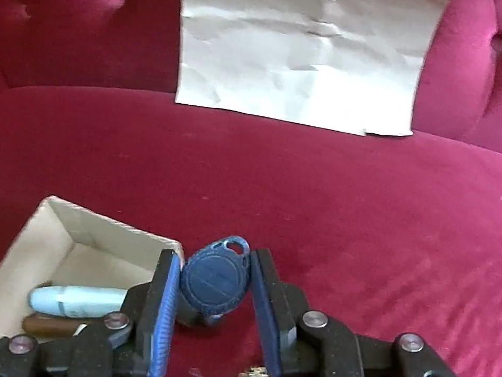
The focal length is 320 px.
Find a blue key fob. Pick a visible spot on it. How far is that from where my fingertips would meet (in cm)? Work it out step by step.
Where the fingertips would meet: pixel (219, 264), depth ≈ 12.9 cm
Blue key fob: pixel (214, 276), depth ≈ 12.2 cm
Ahead = object depth − fingertip depth = 12.2 − 12.9 = -0.7 cm
Right of the fingertips ≈ -0.2 cm
Down from the fingertips ≈ 0.3 cm
Total distance = √(ahead² + right² + down²) = √((-0.7)² + (-0.2)² + 0.3²) = 0.8 cm
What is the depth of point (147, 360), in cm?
6.7
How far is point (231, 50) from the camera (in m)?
0.377
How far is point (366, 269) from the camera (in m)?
0.255
